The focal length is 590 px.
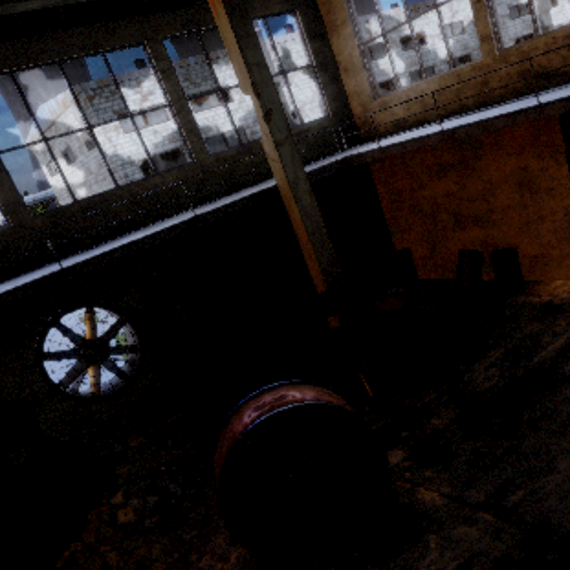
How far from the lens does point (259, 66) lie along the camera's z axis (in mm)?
11761

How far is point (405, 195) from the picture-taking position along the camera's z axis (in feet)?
52.6

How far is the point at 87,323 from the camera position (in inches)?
526

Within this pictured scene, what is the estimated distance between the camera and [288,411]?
6.66 m

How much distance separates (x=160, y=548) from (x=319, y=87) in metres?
12.1

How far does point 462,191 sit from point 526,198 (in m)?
1.87

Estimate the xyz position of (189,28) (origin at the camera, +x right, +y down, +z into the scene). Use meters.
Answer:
(-2.00, -5.65, 14.36)

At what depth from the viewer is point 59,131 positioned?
4281 centimetres

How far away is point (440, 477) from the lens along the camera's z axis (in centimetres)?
763

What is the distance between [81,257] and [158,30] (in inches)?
224

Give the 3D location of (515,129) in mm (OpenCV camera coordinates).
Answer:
(4939, -3284, 12312)

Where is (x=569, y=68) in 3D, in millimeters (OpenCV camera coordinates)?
(5354, -4033, 10849)

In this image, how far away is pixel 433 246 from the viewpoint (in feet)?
52.2

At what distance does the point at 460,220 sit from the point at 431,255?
1.70 metres

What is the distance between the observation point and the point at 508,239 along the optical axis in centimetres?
1359

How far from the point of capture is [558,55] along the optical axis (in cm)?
1095
